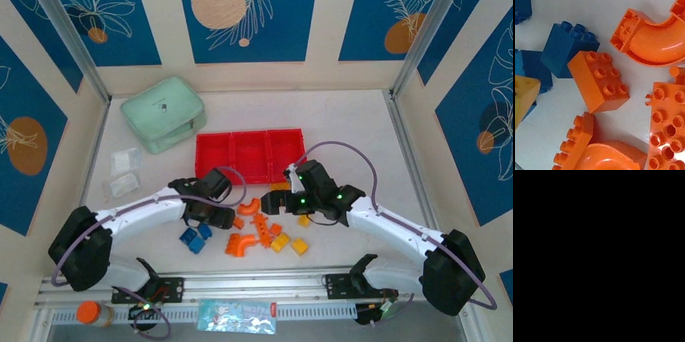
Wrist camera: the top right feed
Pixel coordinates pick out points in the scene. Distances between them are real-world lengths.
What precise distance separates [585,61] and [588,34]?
0.124ft

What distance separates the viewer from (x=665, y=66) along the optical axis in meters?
0.20

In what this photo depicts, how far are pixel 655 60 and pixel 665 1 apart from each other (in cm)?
4.7

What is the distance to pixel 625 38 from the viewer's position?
0.22m

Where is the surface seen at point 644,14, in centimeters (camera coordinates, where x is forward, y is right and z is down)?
(22.0, 3.6, -5.6)

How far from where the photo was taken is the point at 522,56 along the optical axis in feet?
0.95

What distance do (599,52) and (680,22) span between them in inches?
3.49

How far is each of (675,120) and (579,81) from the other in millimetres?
85

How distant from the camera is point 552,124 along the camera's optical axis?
30.9 cm

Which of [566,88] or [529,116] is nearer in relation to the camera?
[566,88]

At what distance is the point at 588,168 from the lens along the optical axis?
25.3cm

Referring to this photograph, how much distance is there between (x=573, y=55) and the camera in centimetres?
24.5

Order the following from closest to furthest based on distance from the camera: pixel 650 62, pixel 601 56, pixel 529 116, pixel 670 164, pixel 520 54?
pixel 670 164 → pixel 650 62 → pixel 601 56 → pixel 520 54 → pixel 529 116

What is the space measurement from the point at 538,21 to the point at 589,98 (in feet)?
0.46

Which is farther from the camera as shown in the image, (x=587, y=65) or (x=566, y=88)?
(x=566, y=88)

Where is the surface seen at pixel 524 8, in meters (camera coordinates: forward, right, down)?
(0.325, -0.083, -0.086)

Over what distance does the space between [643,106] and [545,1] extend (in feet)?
0.55

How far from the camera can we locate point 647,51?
209mm

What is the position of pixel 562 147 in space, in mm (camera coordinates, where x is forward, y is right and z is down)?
(267, -33, 57)

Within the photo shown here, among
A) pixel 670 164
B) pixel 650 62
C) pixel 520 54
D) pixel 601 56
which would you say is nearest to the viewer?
pixel 670 164

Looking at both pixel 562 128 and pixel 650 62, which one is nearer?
pixel 650 62

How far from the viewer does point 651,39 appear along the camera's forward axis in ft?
0.68

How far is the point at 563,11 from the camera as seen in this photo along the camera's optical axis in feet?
0.96
